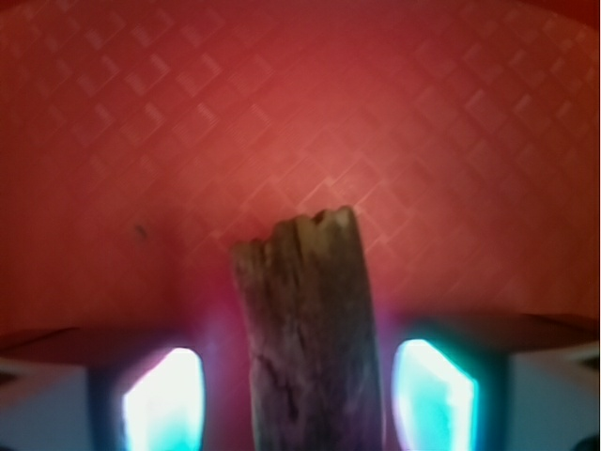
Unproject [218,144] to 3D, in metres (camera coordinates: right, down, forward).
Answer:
(-0.016, -0.021, 0.076)

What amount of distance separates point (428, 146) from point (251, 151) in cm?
4.4

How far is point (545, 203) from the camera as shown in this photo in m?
0.076

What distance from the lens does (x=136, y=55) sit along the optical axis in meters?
0.076

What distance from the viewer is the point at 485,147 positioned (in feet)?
0.251

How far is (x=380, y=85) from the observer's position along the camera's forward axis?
3.01 inches

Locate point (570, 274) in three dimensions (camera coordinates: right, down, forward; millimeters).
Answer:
(76, 12, 76)

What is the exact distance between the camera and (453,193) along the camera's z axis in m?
0.076

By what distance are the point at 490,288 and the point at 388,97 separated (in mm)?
55

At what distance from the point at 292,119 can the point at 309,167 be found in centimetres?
1.3

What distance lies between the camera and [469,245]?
0.249 ft

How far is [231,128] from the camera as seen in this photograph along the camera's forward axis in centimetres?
7.6

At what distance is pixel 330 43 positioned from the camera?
7.6 cm

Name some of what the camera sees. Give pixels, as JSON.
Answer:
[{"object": "chip", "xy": [310, 337]}]

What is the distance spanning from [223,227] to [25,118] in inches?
2.36
